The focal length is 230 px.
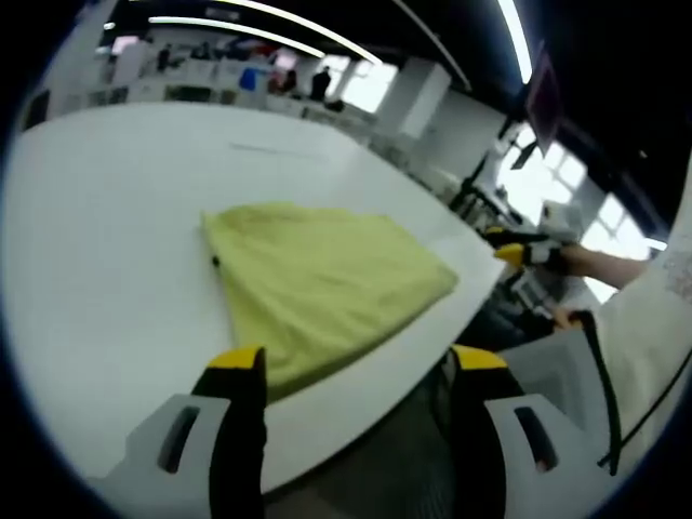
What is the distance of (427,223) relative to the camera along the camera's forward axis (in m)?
0.602

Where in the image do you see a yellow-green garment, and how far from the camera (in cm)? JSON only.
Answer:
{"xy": [323, 283], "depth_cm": 24.0}

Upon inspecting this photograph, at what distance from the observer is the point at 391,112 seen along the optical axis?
4009 mm

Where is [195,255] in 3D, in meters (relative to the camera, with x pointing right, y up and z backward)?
(-0.169, -0.002, -0.201)

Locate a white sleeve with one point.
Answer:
(660, 314)

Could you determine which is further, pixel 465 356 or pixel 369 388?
pixel 369 388

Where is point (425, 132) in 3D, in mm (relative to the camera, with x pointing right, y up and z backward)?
(1697, 2919, -4828)

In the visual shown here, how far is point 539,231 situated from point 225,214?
491mm

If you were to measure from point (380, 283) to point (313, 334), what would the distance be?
0.130 meters

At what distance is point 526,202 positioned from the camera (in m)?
3.425

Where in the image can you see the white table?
[96, 227]

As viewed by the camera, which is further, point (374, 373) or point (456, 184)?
point (456, 184)

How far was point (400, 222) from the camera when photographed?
516mm

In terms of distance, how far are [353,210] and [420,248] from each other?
0.149 m

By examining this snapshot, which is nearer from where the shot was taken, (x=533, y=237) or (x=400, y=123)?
(x=533, y=237)

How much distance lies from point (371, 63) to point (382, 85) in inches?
41.96

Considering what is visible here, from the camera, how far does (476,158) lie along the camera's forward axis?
13.903ft

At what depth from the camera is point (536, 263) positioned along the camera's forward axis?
282 mm

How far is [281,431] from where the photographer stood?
121mm

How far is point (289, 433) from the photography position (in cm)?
12.3
